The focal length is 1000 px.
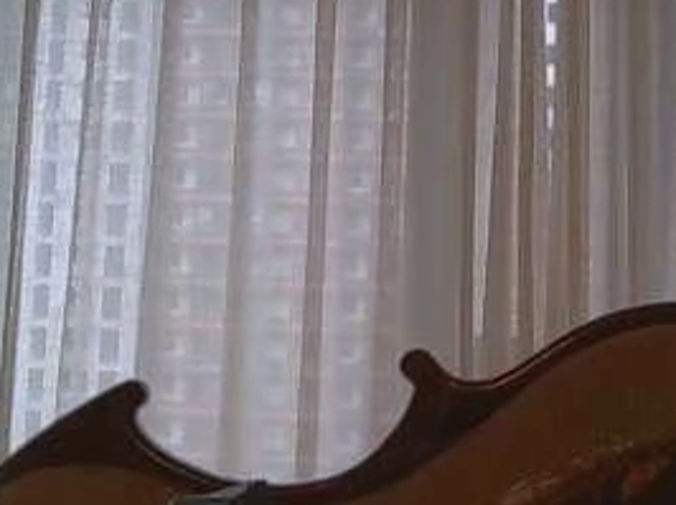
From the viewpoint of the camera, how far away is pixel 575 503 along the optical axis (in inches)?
61.19

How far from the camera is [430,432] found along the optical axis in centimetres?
185.9

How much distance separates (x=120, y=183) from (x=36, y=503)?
38.10 inches

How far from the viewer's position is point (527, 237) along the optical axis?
2.472m

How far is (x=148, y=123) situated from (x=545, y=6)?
3.497 feet

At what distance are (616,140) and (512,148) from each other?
26.8cm

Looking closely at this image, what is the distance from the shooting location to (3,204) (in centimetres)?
268.1

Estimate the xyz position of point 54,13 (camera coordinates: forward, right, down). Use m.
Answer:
(2.712, -0.733, -0.626)

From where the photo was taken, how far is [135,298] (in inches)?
102.20

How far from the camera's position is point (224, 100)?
2.613m

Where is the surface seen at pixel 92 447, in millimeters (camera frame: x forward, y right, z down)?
(1953, -462, 374)

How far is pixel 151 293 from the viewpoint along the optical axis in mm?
2591

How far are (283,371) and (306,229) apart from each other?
0.363m

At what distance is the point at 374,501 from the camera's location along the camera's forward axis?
182.0 centimetres

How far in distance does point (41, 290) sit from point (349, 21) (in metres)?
1.046

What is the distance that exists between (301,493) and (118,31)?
4.592ft

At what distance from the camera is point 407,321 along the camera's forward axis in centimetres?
248.6

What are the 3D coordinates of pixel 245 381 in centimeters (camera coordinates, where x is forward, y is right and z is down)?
(253.2, -22.7, 32.5)
